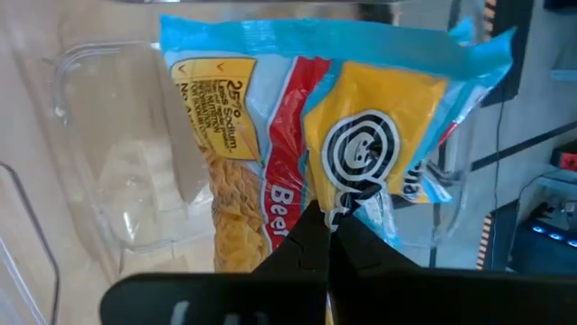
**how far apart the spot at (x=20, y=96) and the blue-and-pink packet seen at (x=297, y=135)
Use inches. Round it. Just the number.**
7

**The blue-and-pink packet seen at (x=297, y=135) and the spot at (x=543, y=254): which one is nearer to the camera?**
blue-and-pink packet seen at (x=297, y=135)

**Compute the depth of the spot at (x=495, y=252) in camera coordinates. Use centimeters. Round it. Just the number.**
244

